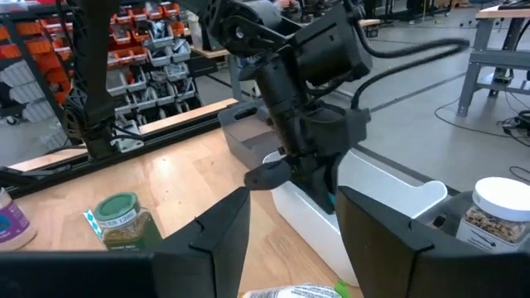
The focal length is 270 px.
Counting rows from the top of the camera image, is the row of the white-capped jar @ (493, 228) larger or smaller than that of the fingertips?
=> larger
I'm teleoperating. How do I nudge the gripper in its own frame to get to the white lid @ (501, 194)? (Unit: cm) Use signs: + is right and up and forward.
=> (18.9, -5.8, 10.3)
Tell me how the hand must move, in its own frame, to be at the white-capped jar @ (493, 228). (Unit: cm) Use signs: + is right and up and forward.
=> (18.3, -8.6, 9.3)
